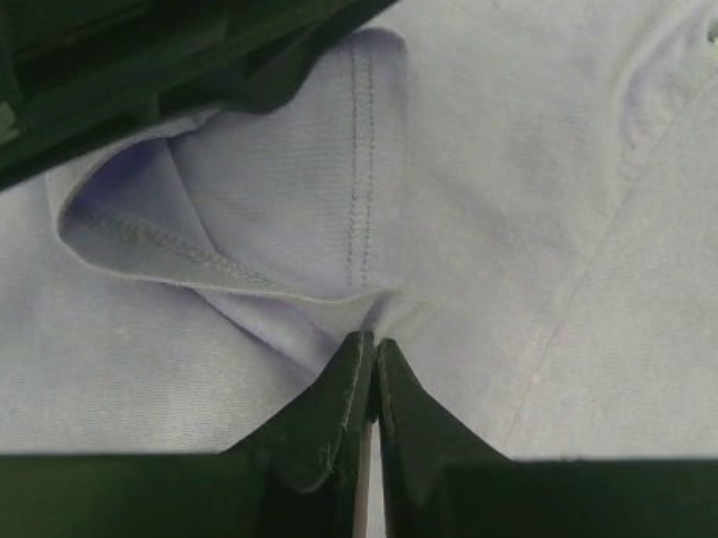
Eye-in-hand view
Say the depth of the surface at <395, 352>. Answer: I'd estimate 12.9cm.
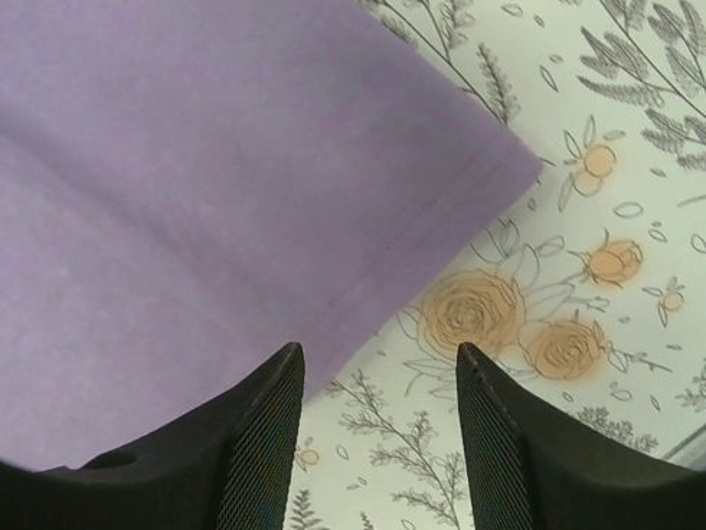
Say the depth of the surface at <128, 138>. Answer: I'd estimate 19.1cm.
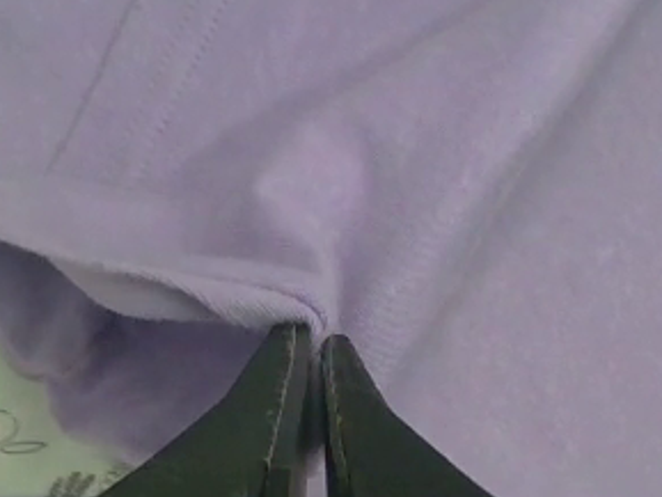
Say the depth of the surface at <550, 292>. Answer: I'd estimate 23.8cm.
